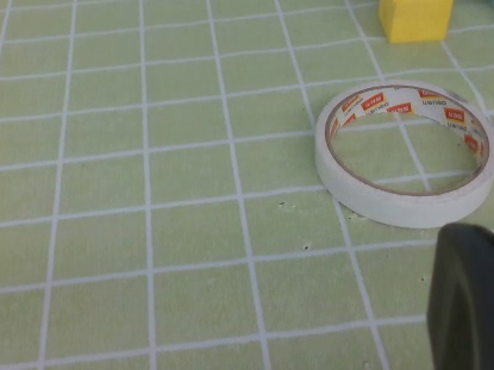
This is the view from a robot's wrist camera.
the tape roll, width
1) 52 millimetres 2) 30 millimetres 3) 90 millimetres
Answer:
3
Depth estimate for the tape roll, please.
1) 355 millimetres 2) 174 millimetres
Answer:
1
